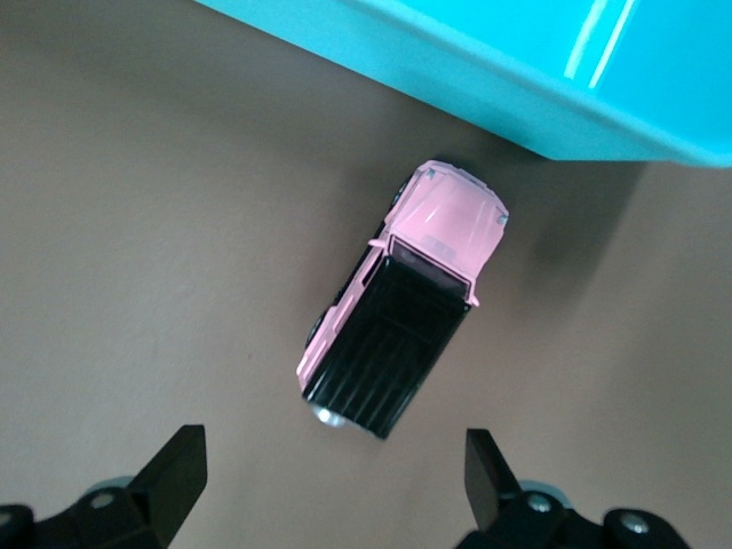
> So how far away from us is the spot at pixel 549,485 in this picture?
That's 264 millimeters.
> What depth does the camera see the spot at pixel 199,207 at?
About 227 millimeters.
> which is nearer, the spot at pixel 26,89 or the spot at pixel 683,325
It's the spot at pixel 26,89.
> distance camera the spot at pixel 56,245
Roughly 226 millimeters from the viewpoint.
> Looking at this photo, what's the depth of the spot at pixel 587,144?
Approximately 169 millimeters.
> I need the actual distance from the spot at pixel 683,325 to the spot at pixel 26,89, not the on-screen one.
Around 369 millimeters, point to point.
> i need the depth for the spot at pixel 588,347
Its depth is about 251 millimeters.
